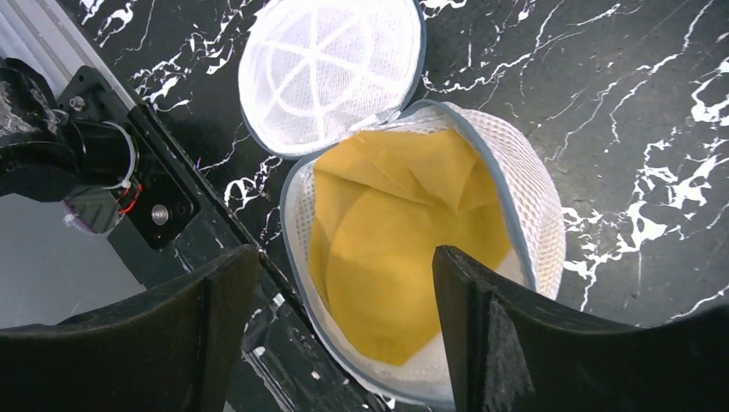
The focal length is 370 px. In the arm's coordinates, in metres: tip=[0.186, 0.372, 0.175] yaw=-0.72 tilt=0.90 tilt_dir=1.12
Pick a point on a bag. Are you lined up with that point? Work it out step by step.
Bag: pixel (330, 69)
Where the gripper would land, going straight down: (383, 237)
Gap right in the image ≈ -0.055 m
Gap up in the image ≈ 0.120 m
Image right, in the arm's axes = (cos(yaw), sin(yaw)) = (cos(-0.72), sin(-0.72)) = (0.752, -0.659)
Image up, in the arm's axes = (-sin(yaw), cos(yaw)) = (0.659, 0.752)
Move = gap right × image right + gap up × image up = -0.055 × (0.752, -0.659) + 0.120 × (0.659, 0.752) = (0.038, 0.126) m
Goal = tip + move = (0.186, 0.372) + (0.038, 0.126) = (0.224, 0.498) m
Distance to move = √(0.038² + 0.126²) = 0.132 m
Lined up (within 0.02 m)? 0.132 ≥ 0.02, so no
